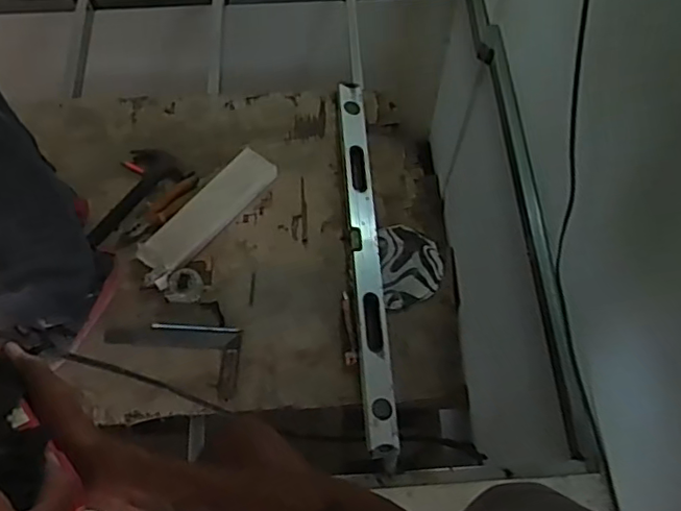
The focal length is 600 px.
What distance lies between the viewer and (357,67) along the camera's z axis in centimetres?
139.3

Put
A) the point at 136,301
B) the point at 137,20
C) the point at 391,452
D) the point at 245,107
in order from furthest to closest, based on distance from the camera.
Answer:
the point at 137,20 > the point at 245,107 > the point at 136,301 > the point at 391,452

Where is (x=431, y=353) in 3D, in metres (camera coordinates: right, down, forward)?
(0.184, 0.198, 1.223)

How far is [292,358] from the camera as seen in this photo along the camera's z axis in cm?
106.7

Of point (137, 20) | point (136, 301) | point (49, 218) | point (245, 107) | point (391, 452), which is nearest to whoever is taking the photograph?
point (49, 218)

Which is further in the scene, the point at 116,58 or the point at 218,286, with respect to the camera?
the point at 116,58

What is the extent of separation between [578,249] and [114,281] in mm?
846

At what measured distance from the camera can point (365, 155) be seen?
1250 mm

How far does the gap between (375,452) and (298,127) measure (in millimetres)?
689

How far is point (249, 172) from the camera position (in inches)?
46.92

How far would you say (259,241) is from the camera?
3.845ft

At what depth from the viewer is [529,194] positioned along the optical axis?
1.270 m

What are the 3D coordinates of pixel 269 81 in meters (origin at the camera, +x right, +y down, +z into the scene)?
(-0.168, -0.410, 1.423)

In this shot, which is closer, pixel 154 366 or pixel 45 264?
pixel 45 264

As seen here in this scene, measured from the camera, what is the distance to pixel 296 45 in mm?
1592

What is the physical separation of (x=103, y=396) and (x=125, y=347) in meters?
0.096

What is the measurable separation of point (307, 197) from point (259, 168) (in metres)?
0.114

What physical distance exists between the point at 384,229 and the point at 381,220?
0.169 feet

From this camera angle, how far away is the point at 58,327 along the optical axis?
3.413 feet

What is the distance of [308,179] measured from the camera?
4.118 feet

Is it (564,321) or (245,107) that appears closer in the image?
(564,321)

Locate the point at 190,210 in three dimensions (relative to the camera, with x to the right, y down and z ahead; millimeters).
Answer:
(-291, -88, 1164)

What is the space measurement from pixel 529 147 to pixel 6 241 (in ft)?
3.219
